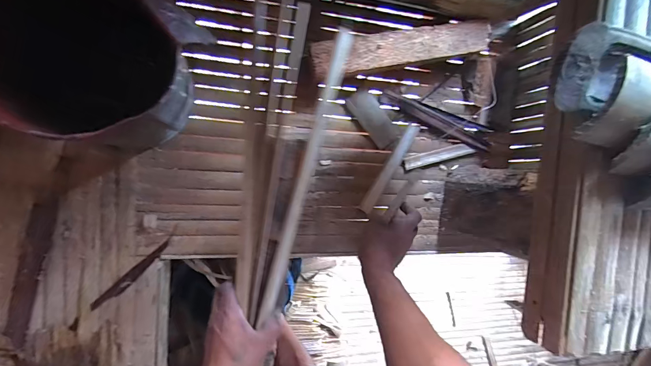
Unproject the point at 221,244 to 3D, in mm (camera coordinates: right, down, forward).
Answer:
(-161, 96, 540)

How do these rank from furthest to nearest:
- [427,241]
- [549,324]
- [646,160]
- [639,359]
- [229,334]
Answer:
1. [639,359]
2. [427,241]
3. [229,334]
4. [549,324]
5. [646,160]

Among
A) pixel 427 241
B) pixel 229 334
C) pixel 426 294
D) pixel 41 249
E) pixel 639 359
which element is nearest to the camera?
pixel 229 334

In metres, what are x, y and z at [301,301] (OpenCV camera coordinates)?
(-0.072, 0.359, 1.048)

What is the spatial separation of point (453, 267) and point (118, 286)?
110.8 cm

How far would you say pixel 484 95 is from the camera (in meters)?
0.619

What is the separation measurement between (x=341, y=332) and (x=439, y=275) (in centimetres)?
45.3

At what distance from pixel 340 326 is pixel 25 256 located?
841 millimetres

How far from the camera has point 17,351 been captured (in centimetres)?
47.6

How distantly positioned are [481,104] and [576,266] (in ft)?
1.221

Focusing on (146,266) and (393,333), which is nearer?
(393,333)

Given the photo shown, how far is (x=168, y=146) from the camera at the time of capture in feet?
1.678

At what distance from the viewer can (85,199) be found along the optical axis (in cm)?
48.8

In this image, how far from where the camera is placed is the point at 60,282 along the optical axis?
19.29 inches

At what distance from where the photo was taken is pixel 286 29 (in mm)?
558

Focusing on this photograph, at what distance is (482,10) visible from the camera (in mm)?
576

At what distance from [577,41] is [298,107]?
1.204 ft

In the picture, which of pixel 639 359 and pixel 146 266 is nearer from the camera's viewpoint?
pixel 146 266

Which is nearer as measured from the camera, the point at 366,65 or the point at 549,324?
the point at 549,324

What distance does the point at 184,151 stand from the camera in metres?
0.521

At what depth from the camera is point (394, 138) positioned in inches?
23.43

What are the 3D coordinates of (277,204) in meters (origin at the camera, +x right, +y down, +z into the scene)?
(-0.058, 0.026, 0.416)

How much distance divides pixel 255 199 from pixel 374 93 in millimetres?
284
